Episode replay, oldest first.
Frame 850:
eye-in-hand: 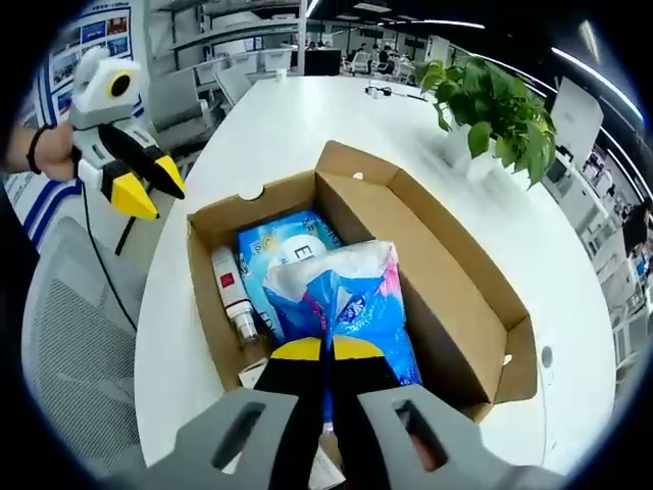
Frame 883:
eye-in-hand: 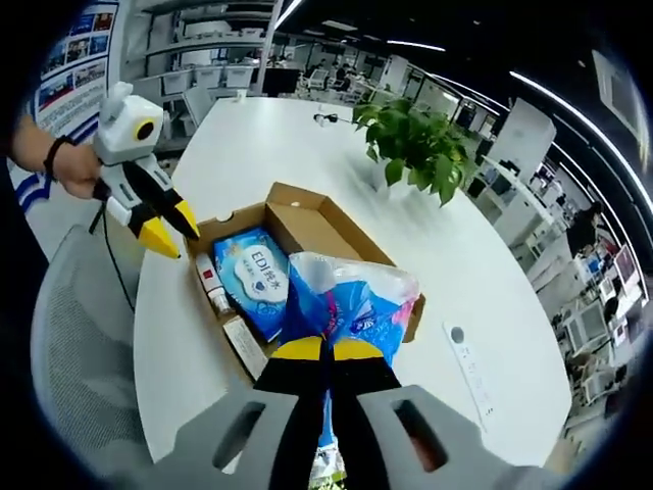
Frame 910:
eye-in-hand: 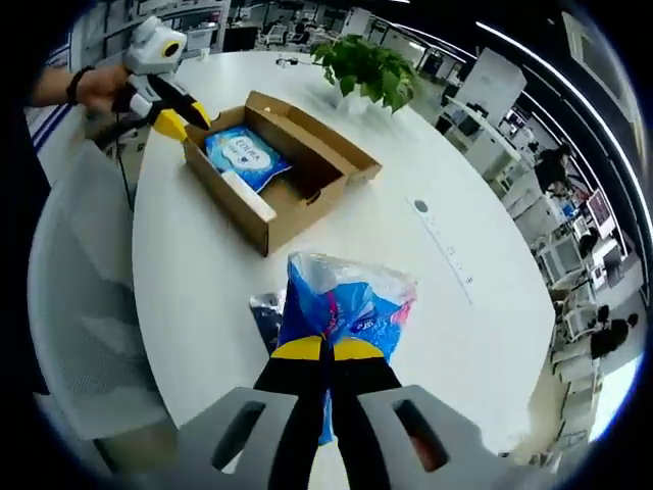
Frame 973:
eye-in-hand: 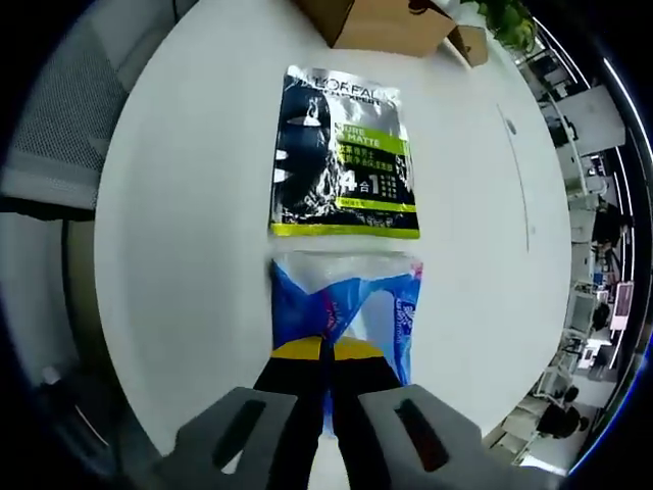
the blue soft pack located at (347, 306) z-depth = 10 centimeters
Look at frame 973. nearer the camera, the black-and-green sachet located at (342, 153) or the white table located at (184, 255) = the white table
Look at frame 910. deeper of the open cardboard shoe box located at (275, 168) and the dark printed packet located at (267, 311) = the open cardboard shoe box
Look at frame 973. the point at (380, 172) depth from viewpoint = 17 centimeters
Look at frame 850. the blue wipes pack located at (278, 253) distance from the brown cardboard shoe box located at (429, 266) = 16 centimeters
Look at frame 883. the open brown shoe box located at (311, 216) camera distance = 43 centimeters
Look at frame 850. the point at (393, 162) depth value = 43 centimeters
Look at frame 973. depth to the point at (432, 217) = 19 centimeters
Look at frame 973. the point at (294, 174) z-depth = 15 centimeters
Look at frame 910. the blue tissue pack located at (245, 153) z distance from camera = 37 centimeters
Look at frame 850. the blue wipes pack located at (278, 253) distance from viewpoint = 23 centimeters
